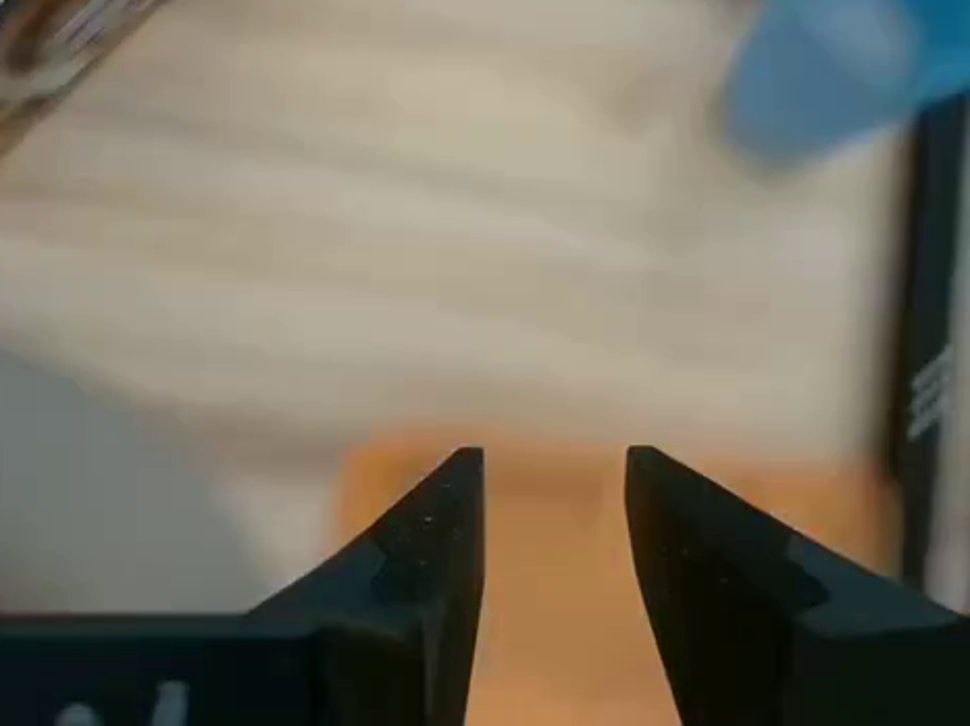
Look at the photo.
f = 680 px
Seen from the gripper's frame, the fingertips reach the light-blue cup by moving 4.9 in to the right, 3.0 in up and 6.7 in forward.
